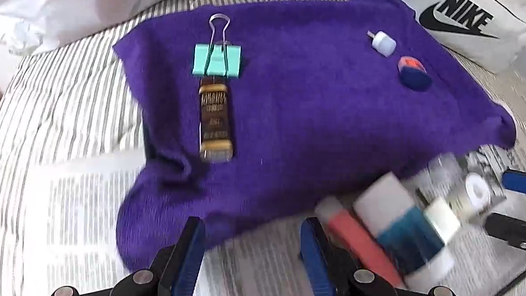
Q1. The camera defines the axes x right, y down, z forward. What's the position of the small bottle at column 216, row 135 relative to it in mm?
A1. [-26, -13, 190]

